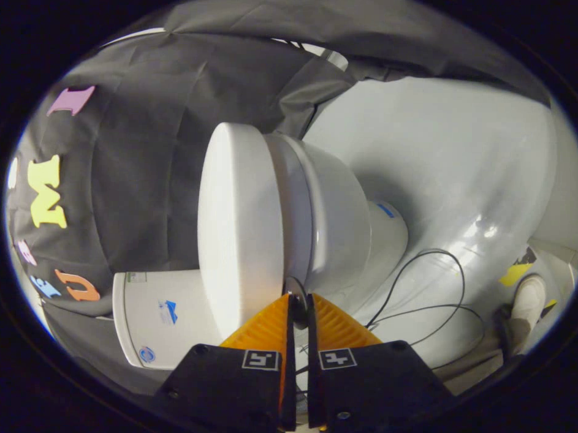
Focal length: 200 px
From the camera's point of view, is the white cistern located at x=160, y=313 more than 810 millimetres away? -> no
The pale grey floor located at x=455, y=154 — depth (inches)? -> roughly 12.5 inches
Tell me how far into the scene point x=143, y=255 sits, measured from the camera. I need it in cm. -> roughly 88.3 centimetres
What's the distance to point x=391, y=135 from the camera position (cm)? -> roughly 47.8 centimetres
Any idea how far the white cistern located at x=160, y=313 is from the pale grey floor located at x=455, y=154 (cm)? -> roughly 86.6 centimetres
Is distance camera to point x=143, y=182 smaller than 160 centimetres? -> yes
